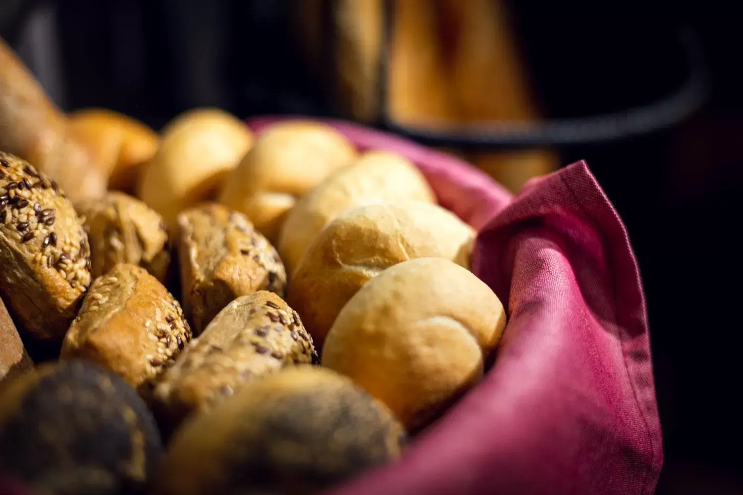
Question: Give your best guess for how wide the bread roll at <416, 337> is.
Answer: 7.8 centimeters

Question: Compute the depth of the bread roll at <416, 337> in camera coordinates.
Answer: 41.4 centimeters

